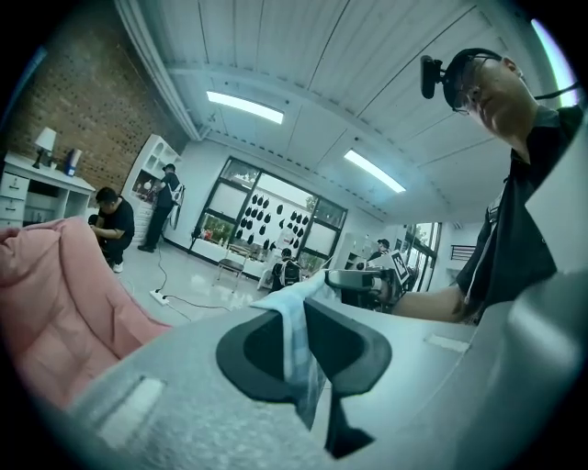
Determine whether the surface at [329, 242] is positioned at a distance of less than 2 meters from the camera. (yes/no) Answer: No
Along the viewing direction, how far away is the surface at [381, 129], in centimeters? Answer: ~147.3 centimeters
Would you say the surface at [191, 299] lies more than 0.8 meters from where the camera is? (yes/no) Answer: Yes
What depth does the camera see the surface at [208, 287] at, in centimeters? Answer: ~176.1 centimeters
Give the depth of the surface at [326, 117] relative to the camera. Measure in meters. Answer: ~1.629 meters
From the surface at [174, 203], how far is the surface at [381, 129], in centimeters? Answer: ~354.9 centimeters
